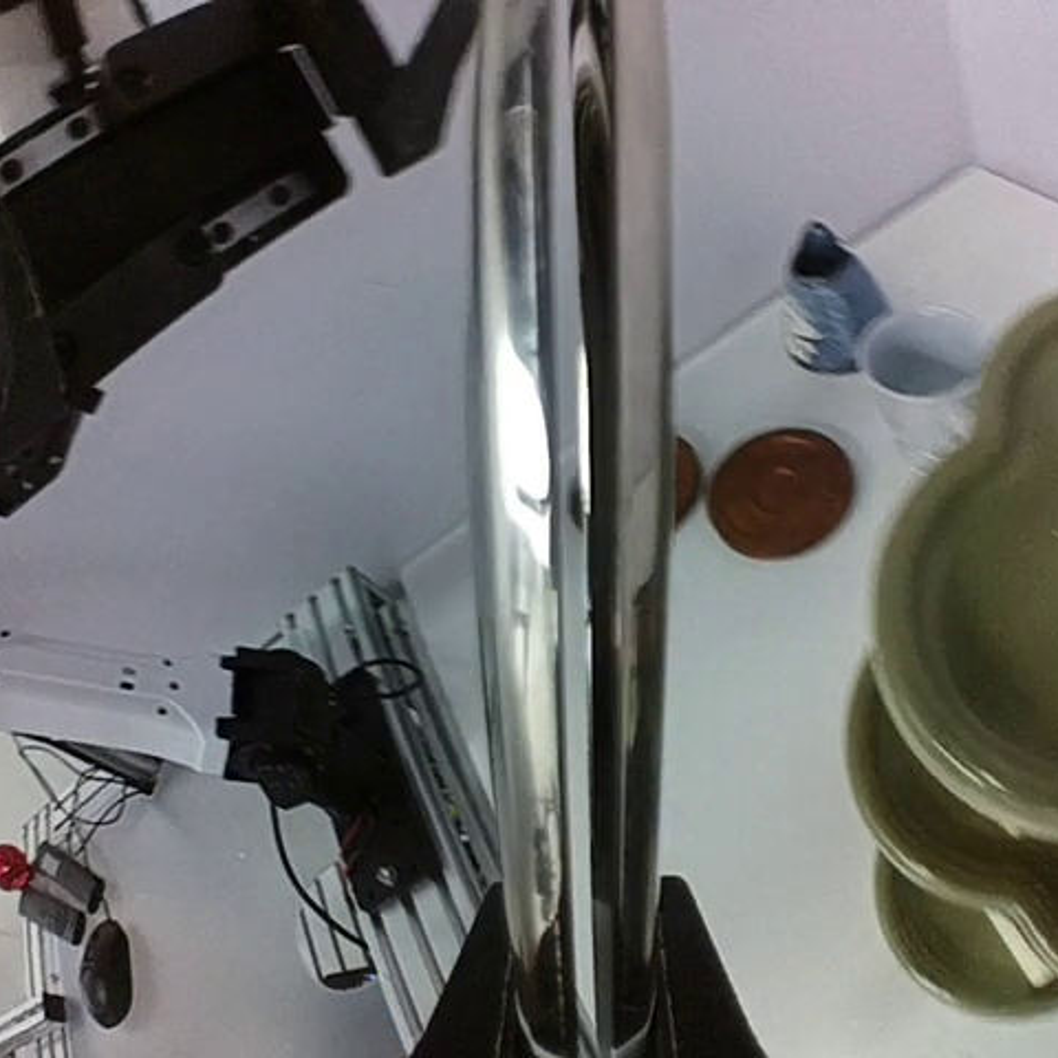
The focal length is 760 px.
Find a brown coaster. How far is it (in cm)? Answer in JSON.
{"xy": [783, 490], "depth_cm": 53.4}
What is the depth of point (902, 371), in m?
0.484
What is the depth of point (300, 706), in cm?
44.1
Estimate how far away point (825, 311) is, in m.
0.540
